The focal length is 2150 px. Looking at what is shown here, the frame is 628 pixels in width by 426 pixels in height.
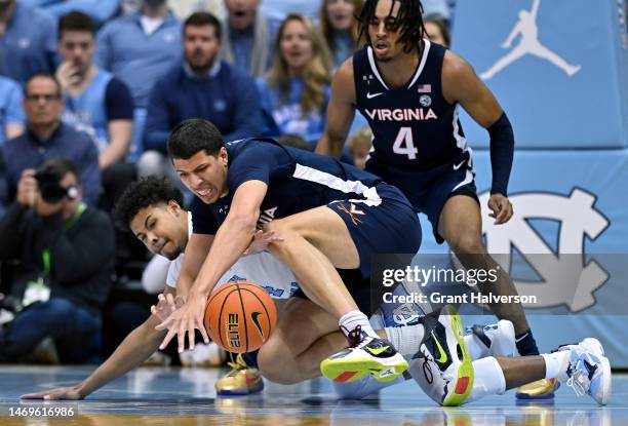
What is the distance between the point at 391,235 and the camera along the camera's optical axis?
1098cm

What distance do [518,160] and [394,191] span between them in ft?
11.7

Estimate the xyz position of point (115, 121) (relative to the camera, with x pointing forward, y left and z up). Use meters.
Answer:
(19.82, 1.83, 0.84)

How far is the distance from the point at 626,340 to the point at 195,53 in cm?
586

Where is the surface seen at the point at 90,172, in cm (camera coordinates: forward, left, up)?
(1879, 195, 35)

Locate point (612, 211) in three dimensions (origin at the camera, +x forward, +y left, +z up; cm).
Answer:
(1472, -204, 1)

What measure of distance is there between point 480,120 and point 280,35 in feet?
24.2

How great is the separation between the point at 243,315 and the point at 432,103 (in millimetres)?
2624

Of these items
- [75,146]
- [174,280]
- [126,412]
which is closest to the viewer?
[126,412]

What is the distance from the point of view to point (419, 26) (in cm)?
1208

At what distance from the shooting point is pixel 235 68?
19.6 metres

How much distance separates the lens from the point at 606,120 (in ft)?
48.3

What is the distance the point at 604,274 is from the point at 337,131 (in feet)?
6.79

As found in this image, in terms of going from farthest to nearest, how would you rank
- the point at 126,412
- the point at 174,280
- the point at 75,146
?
the point at 75,146, the point at 174,280, the point at 126,412

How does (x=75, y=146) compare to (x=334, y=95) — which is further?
(x=75, y=146)

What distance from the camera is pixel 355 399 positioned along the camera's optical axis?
11652mm

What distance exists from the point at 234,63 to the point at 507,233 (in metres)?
7.10

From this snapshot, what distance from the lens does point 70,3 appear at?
2377 cm

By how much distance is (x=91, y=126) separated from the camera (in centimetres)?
2037

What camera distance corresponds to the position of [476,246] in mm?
11961

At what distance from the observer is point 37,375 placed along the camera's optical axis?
49.8 feet

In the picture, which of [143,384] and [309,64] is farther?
[309,64]

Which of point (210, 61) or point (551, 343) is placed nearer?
point (551, 343)
